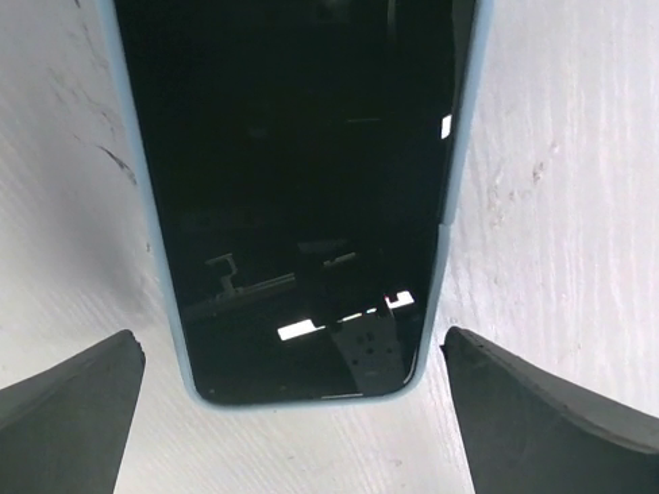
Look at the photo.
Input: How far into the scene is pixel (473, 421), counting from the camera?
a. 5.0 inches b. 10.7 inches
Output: a
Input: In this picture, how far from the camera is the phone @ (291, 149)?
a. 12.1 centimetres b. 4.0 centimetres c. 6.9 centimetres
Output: a
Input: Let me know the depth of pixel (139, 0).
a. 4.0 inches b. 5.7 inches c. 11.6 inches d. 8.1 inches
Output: a
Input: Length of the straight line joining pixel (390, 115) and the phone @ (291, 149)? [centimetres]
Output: 2.3 centimetres
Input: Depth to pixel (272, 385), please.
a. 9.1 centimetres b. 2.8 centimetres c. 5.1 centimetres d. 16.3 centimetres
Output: d
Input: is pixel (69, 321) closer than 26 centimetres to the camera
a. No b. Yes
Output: b
